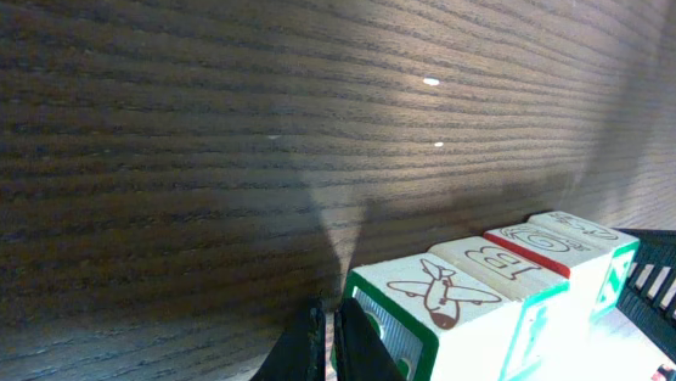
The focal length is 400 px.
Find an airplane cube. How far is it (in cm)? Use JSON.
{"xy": [441, 318], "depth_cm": 8.3}
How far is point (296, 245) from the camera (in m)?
0.086
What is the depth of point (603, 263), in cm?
13.0
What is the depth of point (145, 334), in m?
0.071
